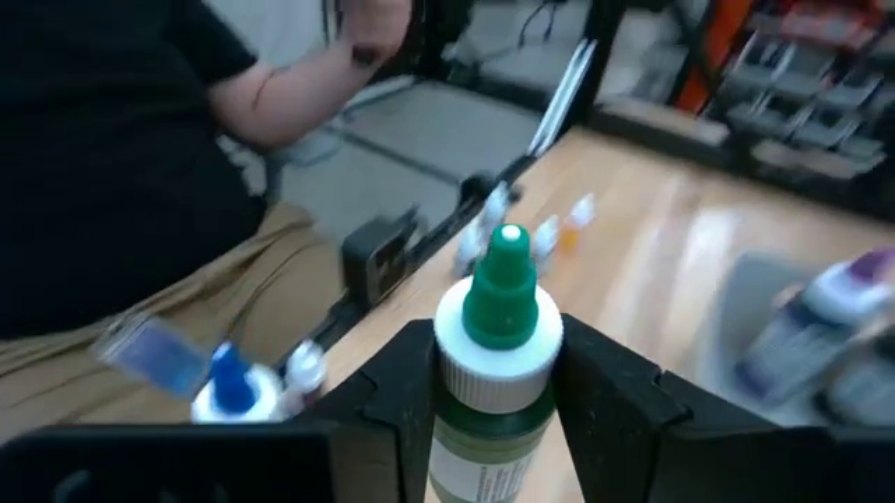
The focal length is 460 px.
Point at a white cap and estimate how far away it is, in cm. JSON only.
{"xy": [305, 365], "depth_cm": 23.3}
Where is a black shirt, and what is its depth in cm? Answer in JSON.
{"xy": [129, 207], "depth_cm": 49.9}
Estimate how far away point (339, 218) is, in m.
1.754
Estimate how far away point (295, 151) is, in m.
0.767
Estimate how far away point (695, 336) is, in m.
0.337
